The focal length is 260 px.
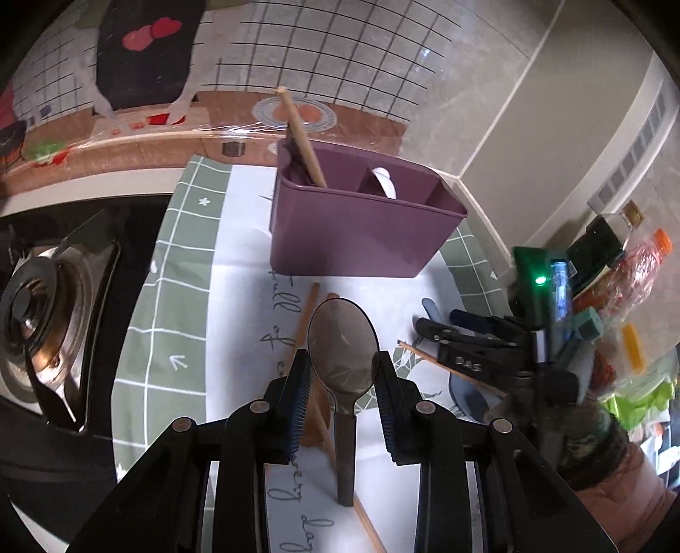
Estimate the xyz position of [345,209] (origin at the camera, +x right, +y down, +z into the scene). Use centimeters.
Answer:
(0.3, -6.2, 20.3)

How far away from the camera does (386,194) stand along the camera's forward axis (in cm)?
22.8

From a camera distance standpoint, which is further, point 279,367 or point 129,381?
point 279,367

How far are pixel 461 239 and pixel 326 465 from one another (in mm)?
356

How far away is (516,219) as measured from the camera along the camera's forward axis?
1.056ft

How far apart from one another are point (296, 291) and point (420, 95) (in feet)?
1.067

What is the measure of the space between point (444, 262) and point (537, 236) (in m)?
0.151

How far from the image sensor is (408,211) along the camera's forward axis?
0.705 feet

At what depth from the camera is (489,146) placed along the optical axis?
0.352 meters

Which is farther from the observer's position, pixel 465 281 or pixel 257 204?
pixel 465 281

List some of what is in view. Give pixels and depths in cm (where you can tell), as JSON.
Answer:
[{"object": "wooden chopstick", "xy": [299, 136]}, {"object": "white spoon", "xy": [384, 183], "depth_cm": 23.4}, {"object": "dark grey spoon", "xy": [343, 340]}, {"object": "purple divided caddy", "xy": [361, 221], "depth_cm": 21.7}, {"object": "gas burner", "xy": [38, 319]}]

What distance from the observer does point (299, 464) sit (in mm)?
162

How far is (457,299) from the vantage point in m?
0.319

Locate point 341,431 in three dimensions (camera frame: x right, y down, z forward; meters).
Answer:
(0.000, 0.076, 0.123)

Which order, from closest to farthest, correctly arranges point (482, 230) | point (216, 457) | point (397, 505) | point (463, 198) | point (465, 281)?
point (216, 457) < point (397, 505) < point (465, 281) < point (482, 230) < point (463, 198)

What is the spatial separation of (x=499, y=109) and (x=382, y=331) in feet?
1.357

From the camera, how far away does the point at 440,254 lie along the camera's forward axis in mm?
361

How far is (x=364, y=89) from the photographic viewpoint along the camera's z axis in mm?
280
